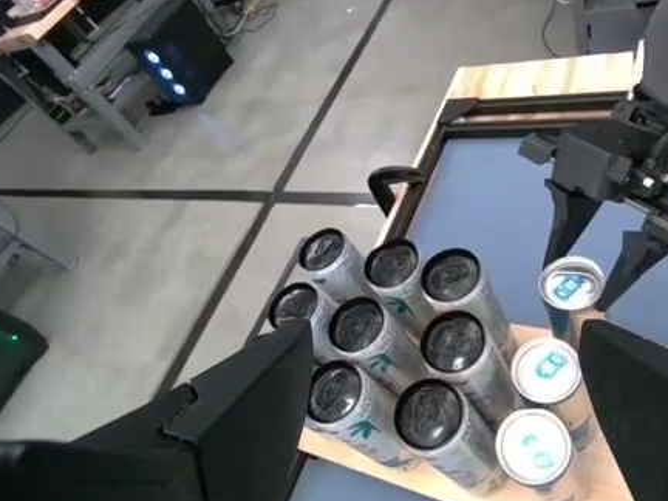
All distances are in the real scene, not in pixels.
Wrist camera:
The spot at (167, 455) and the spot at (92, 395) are 223 cm apart.
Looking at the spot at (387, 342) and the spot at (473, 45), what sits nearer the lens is the spot at (387, 342).
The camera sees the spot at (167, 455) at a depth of 6 cm.
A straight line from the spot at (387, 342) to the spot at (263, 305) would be 150 cm long.
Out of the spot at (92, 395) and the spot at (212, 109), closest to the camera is the spot at (92, 395).
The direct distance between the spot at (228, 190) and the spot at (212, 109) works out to 86 cm.
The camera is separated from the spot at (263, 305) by 189 cm.
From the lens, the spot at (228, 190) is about 247 cm away.
